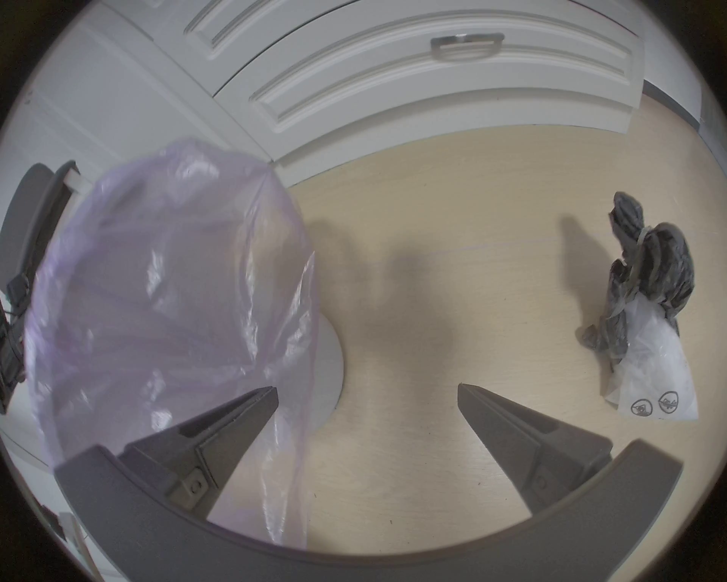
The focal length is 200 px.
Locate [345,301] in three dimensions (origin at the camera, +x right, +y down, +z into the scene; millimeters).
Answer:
(-24, 14, 257)

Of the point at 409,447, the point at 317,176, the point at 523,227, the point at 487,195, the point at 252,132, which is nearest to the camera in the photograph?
the point at 409,447

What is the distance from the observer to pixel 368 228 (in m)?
0.285

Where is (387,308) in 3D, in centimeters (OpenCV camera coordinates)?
(2.8, 2.1, 23.0)

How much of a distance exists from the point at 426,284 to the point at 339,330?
0.122 meters

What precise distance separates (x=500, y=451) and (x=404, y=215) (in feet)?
0.896

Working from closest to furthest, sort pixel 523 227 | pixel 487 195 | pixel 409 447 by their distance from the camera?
pixel 409 447 < pixel 523 227 < pixel 487 195

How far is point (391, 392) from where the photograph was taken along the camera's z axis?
0.195m

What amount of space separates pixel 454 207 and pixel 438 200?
27 mm

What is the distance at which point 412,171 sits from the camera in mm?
292

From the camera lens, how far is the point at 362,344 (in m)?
0.227

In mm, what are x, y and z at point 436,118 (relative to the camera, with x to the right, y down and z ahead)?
(129, -304, 265)

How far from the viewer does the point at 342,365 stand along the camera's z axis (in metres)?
0.221

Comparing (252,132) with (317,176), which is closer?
(252,132)

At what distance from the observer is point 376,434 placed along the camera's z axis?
7.21 inches

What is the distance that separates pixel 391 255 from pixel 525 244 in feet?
0.548

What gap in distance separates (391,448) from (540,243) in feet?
0.928

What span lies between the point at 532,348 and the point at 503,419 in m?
0.149

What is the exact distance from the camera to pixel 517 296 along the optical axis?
0.569 feet

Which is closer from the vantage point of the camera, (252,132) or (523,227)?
(523,227)

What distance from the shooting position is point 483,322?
0.181m

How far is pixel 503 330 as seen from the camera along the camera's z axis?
0.556ft

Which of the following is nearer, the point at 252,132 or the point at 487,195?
the point at 487,195
